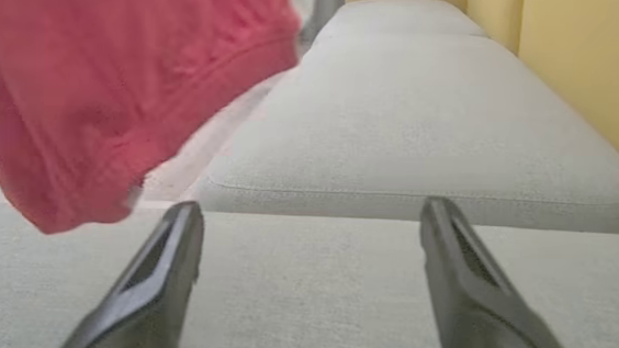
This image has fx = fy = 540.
If I'm looking through this camera, how far away is the spot at x=349, y=68?
=> 1.076 metres
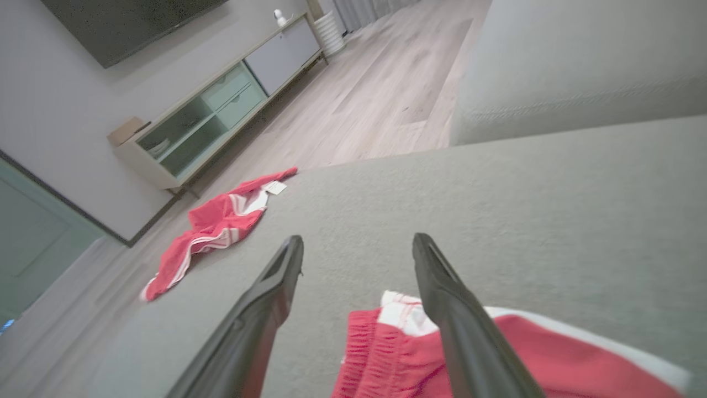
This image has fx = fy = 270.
If I'm looking through this camera, how far away is the spot at x=474, y=74?
=> 0.499 metres
